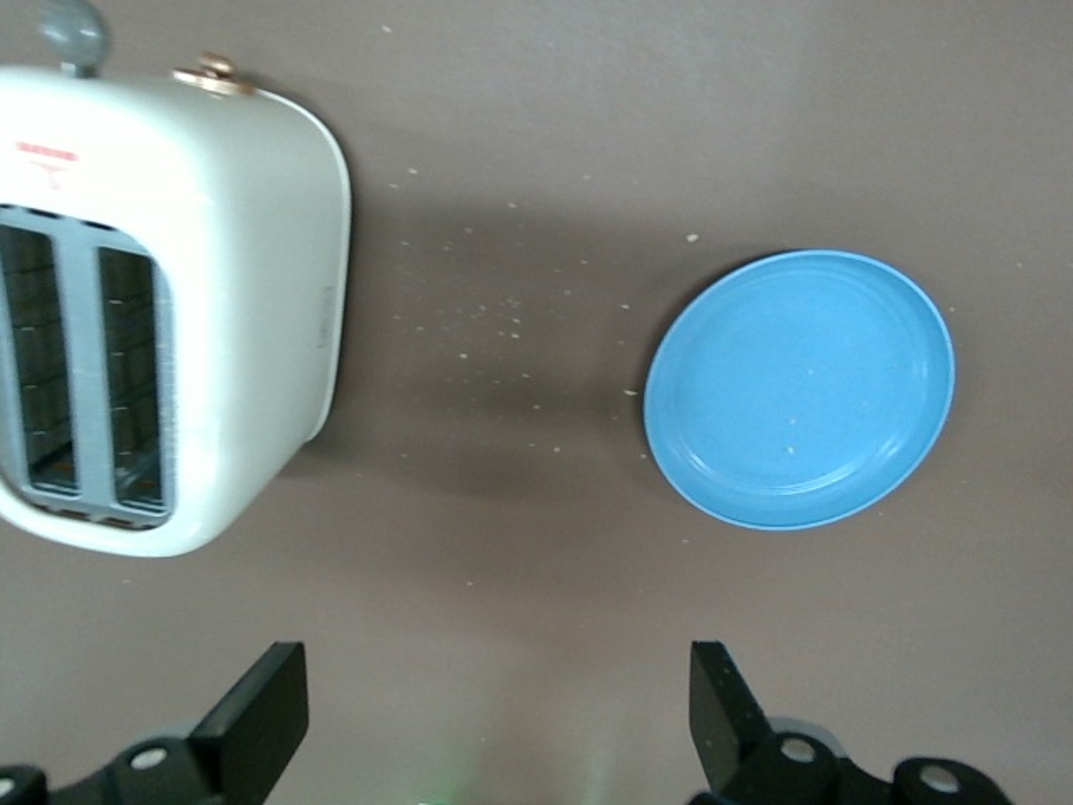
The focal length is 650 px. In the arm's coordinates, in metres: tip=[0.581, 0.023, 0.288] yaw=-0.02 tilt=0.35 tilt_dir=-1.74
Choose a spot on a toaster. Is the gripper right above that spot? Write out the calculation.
Toaster: pixel (186, 302)
Going straight down, the gripper lands at: (549, 314)
Gap right in the image ≈ -0.144 m
Gap up in the image ≈ 0.055 m
Image right, in the arm's axes = (cos(yaw), sin(yaw)) = (cos(-0.02), sin(-0.02)) = (1.000, -0.020)
Image up, in the arm's axes = (-sin(yaw), cos(yaw)) = (0.020, 1.000)
Move = gap right · image right + gap up · image up = -0.144 · (1.000, -0.020) + 0.055 · (0.020, 1.000) = (-0.143, 0.058) m
New position = tip + move = (0.581, 0.023) + (-0.143, 0.058) = (0.438, 0.081) m
Distance to move = √((-0.143)² + 0.058²) = 0.154 m
Lined up (within 0.02 m)? 0.154 ≥ 0.02, so no
